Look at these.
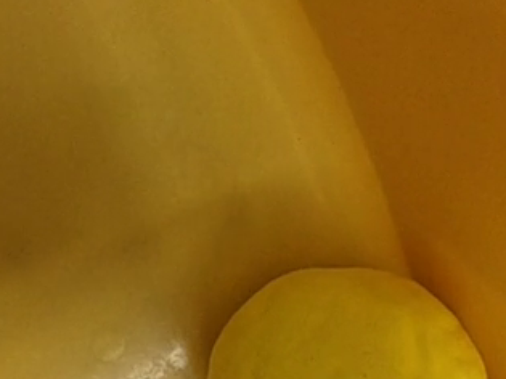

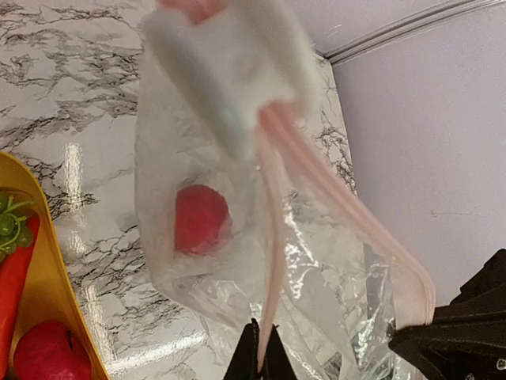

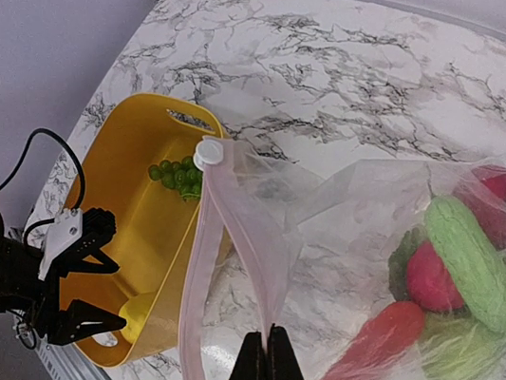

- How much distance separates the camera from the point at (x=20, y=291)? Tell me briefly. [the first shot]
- Approximately 14.3 cm.
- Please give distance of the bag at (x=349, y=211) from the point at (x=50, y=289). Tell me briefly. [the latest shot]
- approx 32.9 cm
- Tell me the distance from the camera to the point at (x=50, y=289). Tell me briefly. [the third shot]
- Looks like 26.3 cm.
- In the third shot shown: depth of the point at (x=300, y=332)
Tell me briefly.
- 34.0 cm.
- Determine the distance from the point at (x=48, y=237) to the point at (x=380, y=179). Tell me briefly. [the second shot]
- I get 65.4 cm.
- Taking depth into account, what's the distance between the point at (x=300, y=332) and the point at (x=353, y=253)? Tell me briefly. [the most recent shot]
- I get 10.7 cm.
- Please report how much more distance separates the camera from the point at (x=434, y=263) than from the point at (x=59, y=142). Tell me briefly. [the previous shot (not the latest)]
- 28.5 cm.
